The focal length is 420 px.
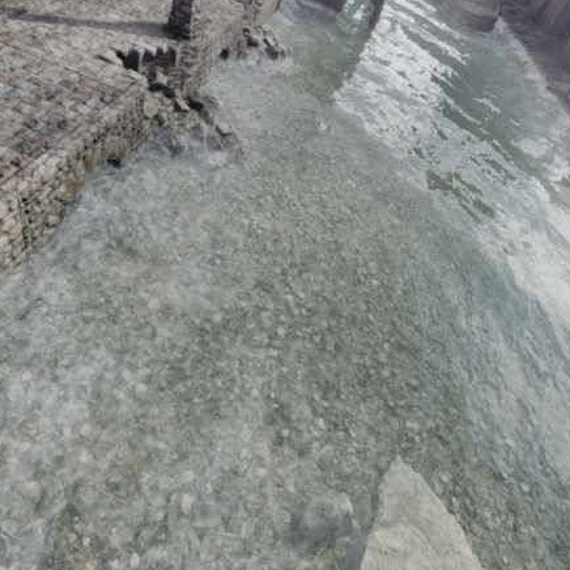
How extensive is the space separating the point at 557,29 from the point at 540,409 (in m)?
39.9

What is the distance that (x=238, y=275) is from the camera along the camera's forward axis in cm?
956

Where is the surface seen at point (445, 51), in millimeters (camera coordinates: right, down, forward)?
(11780, -17194, 28387)

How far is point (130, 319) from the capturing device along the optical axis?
802 centimetres

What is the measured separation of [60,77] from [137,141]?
1.99 m

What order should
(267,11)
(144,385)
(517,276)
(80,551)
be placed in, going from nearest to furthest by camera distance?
(80,551) → (144,385) → (517,276) → (267,11)

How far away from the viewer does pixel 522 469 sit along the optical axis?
8993 millimetres

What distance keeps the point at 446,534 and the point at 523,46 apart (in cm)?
4150

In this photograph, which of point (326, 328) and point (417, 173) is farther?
point (417, 173)

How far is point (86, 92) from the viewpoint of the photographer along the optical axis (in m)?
8.86

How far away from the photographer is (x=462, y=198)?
15632 mm

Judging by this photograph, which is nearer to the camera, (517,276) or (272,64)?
(517,276)

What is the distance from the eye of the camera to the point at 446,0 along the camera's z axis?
36.7 m

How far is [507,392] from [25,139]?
11628 millimetres

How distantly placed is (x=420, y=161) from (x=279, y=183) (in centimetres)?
747

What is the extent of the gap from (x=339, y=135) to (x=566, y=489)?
12505mm

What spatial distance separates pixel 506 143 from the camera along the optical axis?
824 inches

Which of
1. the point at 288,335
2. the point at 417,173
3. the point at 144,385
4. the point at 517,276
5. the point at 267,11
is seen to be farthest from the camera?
the point at 267,11

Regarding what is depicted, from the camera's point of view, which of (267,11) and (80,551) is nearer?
(80,551)

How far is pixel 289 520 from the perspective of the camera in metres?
7.00

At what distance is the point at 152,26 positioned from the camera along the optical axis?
1174 centimetres

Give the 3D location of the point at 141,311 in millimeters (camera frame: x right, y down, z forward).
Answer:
(-2665, 455, 8190)

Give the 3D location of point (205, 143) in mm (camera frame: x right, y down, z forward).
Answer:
(-2202, -4031, 11605)
